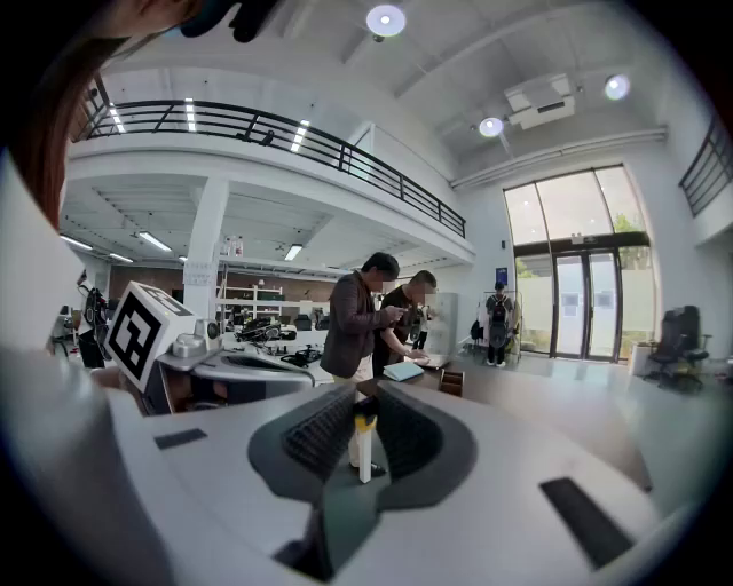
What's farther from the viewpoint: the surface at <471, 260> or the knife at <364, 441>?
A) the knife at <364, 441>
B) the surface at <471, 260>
B
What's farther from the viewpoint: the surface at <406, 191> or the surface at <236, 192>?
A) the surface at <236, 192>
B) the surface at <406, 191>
B
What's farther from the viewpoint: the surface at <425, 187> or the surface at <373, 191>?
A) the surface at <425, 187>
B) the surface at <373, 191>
A
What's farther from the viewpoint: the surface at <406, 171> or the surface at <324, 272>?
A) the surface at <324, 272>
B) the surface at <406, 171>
B
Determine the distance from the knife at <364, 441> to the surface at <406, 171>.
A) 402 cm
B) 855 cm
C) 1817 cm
A
